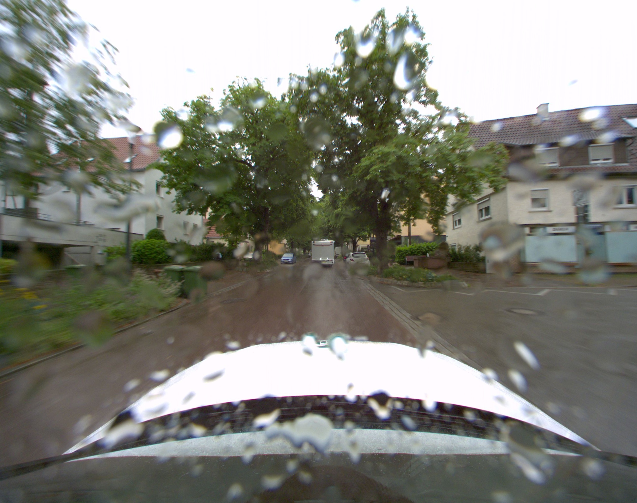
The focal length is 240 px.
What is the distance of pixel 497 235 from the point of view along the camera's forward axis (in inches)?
535

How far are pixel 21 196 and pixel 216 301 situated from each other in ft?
15.7

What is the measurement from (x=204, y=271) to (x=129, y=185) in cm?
338

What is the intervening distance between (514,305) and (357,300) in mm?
4039

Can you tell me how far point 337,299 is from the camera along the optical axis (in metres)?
7.48

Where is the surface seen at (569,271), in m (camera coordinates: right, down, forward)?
(13.27, 1.12, 12.85)

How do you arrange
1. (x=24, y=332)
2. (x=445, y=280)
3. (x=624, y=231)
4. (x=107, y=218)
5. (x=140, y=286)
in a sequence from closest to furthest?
(x=24, y=332) → (x=140, y=286) → (x=445, y=280) → (x=624, y=231) → (x=107, y=218)

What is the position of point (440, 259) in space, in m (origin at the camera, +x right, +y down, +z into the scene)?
(8.47, 0.66, 17.14)

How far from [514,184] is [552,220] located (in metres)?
2.83

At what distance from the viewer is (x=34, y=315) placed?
160 inches

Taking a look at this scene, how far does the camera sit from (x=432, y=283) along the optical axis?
9991 mm

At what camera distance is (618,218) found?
13.0m

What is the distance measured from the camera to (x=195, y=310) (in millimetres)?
8126

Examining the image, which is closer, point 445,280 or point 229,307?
point 229,307

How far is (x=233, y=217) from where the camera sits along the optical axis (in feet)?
62.4

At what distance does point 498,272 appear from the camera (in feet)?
44.0

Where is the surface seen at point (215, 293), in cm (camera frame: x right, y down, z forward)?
(-422, 167, 934)

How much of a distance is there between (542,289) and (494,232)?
20.9 feet

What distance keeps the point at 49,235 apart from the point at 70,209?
9.41 m

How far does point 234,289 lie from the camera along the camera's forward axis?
33.3 ft

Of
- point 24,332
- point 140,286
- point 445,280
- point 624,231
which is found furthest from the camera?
point 624,231

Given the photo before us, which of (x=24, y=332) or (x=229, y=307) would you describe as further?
(x=229, y=307)
